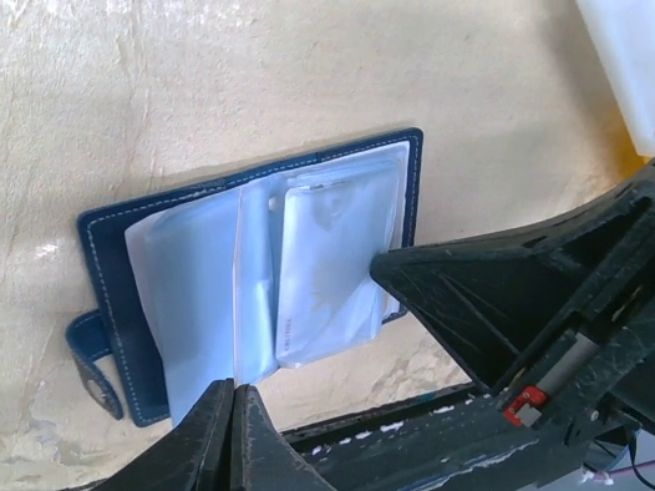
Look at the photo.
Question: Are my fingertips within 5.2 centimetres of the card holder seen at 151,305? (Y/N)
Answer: N

